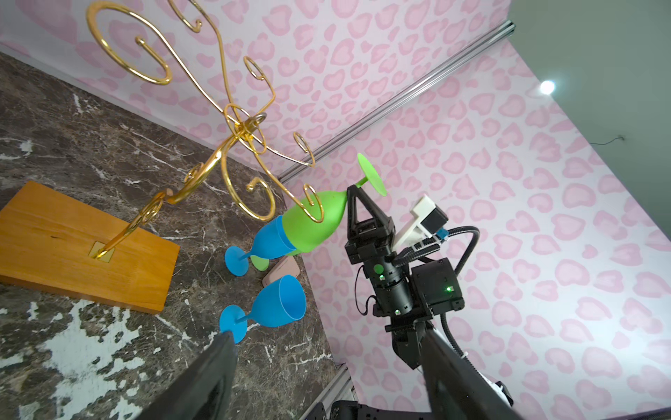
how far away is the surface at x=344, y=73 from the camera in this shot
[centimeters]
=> 70.6
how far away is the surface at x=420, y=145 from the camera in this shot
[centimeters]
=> 84.8
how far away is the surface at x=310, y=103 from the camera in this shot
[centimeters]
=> 75.5
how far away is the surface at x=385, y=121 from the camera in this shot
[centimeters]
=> 91.0
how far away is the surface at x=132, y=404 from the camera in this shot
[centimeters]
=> 32.2
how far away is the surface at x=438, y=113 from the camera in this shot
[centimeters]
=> 83.5
